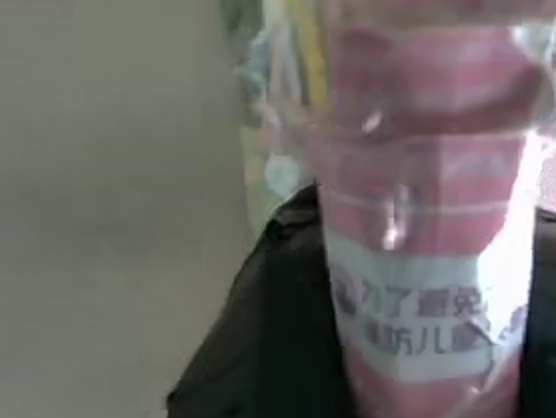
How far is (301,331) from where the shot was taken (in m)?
0.065

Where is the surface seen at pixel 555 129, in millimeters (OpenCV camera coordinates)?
(20, -6, 54)

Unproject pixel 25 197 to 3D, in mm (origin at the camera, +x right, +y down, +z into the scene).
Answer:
(-31, -2, 98)

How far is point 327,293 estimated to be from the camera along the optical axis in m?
0.068

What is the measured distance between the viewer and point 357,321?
0.060m

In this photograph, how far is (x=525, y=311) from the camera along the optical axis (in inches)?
2.36

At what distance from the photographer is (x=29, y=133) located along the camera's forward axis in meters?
0.095

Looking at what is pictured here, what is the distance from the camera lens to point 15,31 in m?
0.090

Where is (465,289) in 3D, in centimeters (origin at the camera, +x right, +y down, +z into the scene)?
(1.3, 0.6, 5.6)

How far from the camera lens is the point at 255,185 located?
0.321 feet

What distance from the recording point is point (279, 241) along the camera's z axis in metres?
0.076

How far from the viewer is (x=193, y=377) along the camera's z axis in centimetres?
6.3
